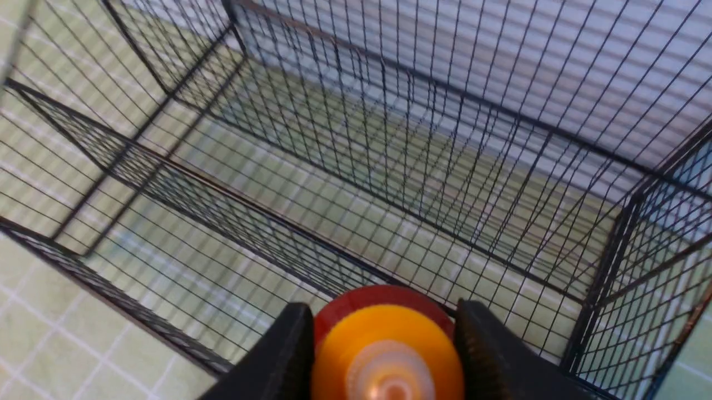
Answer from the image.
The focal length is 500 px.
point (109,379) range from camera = 37.5 centimetres
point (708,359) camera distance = 8.9 centimetres
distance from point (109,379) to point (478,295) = 28.4 centimetres
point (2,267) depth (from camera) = 40.2 centimetres
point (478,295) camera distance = 39.4 centimetres
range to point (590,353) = 35.8 centimetres
